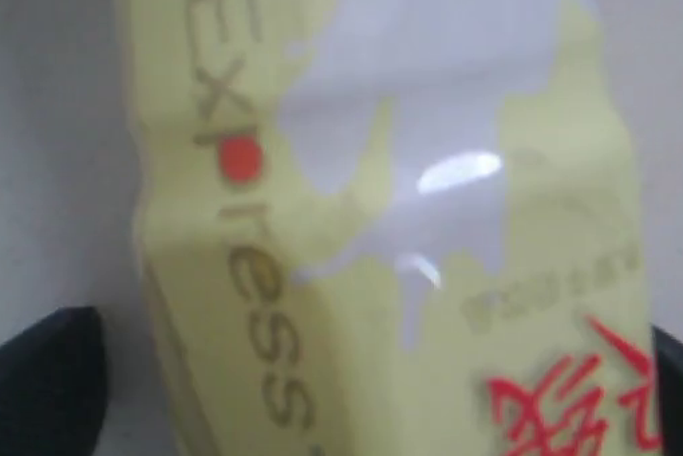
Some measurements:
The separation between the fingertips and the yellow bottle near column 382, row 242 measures 2.6 inches.
